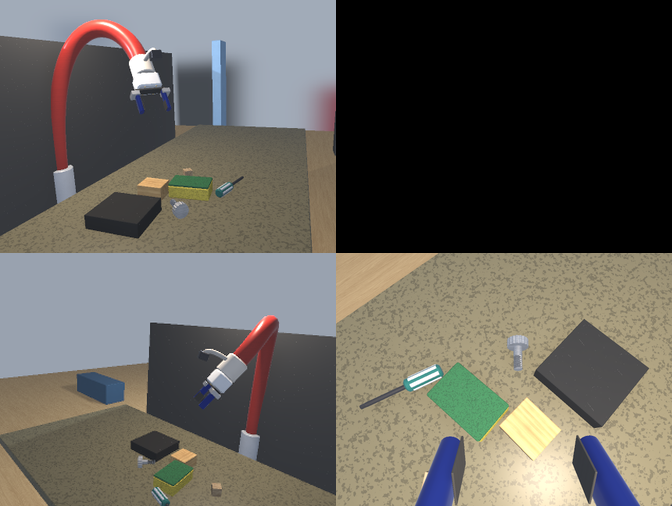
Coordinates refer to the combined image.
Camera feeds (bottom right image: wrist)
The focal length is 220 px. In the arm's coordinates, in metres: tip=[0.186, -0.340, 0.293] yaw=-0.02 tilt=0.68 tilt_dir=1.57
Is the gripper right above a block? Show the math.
Block: pixel (529, 428)
Going straight down, the gripper lands at: (511, 445)
Gap right in the picture ≈ 0.029 m
Gap up in the picture ≈ 0.025 m
Picture right, in the arm's axes = (cos(yaw), sin(yaw)) = (cos(-0.02), sin(-0.02)) = (1.000, -0.020)
Picture up, in the arm's axes = (-sin(yaw), cos(yaw)) = (0.020, 1.000)
Move = gap right · picture right + gap up · picture up = 0.029 · (1.000, -0.020) + 0.025 · (0.020, 1.000) = (0.030, 0.024) m
Target = tip + move = (0.186, -0.340) + (0.030, 0.024) = (0.216, -0.316) m
Distance to move = √(0.030² + 0.024²) = 0.038 m
Lined up (within 0.02 m)? 0.038 ≥ 0.02, so no
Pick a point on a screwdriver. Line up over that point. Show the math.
Screwdriver: pixel (412, 383)
Going straight down, the gripper lands at: (511, 445)
Gap right in the picture ≈ -0.166 m
Gap up in the picture ≈ 0.102 m
Picture right, in the arm's axes = (cos(yaw), sin(yaw)) = (cos(-0.02), sin(-0.02)) = (1.000, -0.020)
Picture up, in the arm's axes = (-sin(yaw), cos(yaw)) = (0.020, 1.000)
Move = gap right · picture right + gap up · picture up = -0.166 · (1.000, -0.020) + 0.102 · (0.020, 1.000) = (-0.164, 0.105) m
Target = tip + move = (0.186, -0.340) + (-0.164, 0.105) = (0.022, -0.235) m
Distance to move = √((-0.164)² + 0.105²) = 0.195 m
Lined up to begin with (within 0.02 m)? 0.195 ≥ 0.02, so no
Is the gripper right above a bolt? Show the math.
Bolt: pixel (517, 348)
Going straight down, the gripper lands at: (511, 445)
Gap right in the picture ≈ 0.014 m
Gap up in the picture ≈ 0.162 m
Picture right, in the arm's axes = (cos(yaw), sin(yaw)) = (cos(-0.02), sin(-0.02)) = (1.000, -0.020)
Picture up, in the arm's axes = (-sin(yaw), cos(yaw)) = (0.020, 1.000)
Move = gap right · picture right + gap up · picture up = 0.014 · (1.000, -0.020) + 0.162 · (0.020, 1.000) = (0.017, 0.162) m
Target = tip + move = (0.186, -0.340) + (0.017, 0.162) = (0.203, -0.178) m
Distance to move = √(0.017² + 0.162²) = 0.163 m
Lined up (within 0.02 m)? 0.163 ≥ 0.02, so no
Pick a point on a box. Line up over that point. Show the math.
Box: pixel (591, 373)
Going straight down, the gripper lands at: (511, 445)
Gap right in the picture ≈ 0.133 m
Gap up in the picture ≈ 0.113 m
Picture right, in the arm's axes = (cos(yaw), sin(yaw)) = (cos(-0.02), sin(-0.02)) = (1.000, -0.020)
Picture up, in the arm's axes = (-sin(yaw), cos(yaw)) = (0.020, 1.000)
Move = gap right · picture right + gap up · picture up = 0.133 · (1.000, -0.020) + 0.113 · (0.020, 1.000) = (0.135, 0.110) m
Target = tip + move = (0.186, -0.340) + (0.135, 0.110) = (0.321, -0.230) m
Distance to move = √(0.135² + 0.110²) = 0.174 m
Lined up to begin with (within 0.02 m)? 0.174 ≥ 0.02, so no
